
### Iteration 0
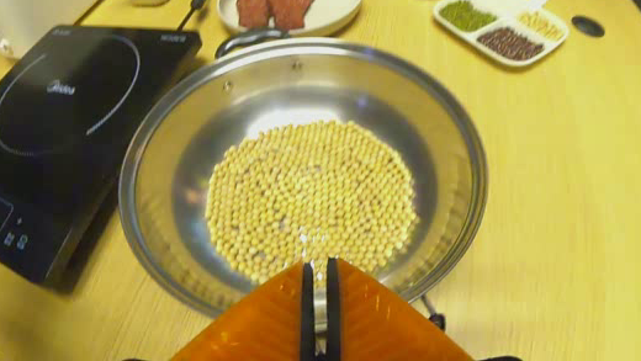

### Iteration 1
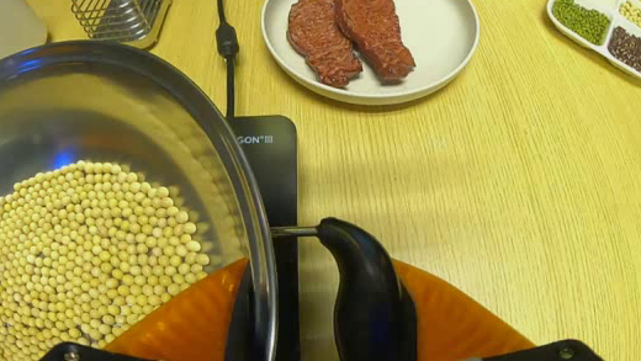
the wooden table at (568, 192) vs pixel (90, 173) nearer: Pixel (90, 173)
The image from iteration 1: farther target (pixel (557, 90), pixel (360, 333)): Pixel (557, 90)
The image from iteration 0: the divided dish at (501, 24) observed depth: 445 millimetres
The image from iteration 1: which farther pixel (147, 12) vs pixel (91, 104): Pixel (147, 12)
